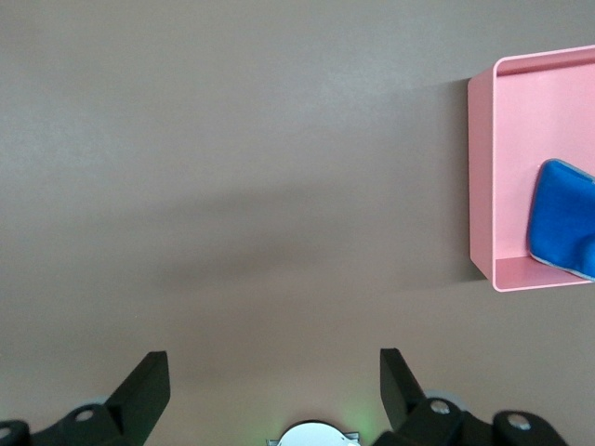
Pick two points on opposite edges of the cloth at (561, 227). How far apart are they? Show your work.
Physical size ≈ 16.9 cm
Endpoints: (561, 161), (561, 268)
Size in the image = 268 - 161 = 107 px
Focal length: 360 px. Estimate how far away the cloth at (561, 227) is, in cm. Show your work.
Depth = focal length · physical size / size in the image = 360 · 16.9 / 107 = 56.9 cm
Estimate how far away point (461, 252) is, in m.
0.62
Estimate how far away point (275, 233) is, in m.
0.62
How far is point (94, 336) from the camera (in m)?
0.68
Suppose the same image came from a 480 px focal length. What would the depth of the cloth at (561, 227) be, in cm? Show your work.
Depth = focal length · physical size / size in the image = 480 · 16.9 / 107 = 75.8 cm
